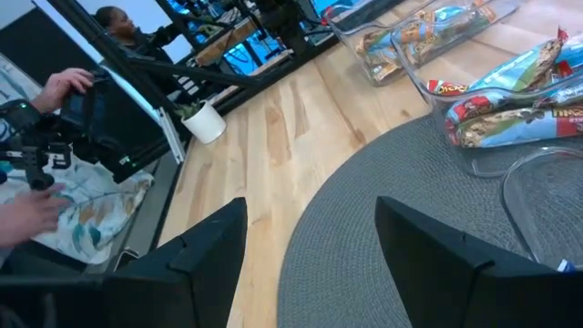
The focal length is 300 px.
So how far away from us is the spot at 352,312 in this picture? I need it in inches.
approximately 9.9 in
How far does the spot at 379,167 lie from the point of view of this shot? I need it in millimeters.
approximately 352 mm
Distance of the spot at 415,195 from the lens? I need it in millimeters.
approximately 298 mm
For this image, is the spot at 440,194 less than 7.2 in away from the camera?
no
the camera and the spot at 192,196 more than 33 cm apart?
yes
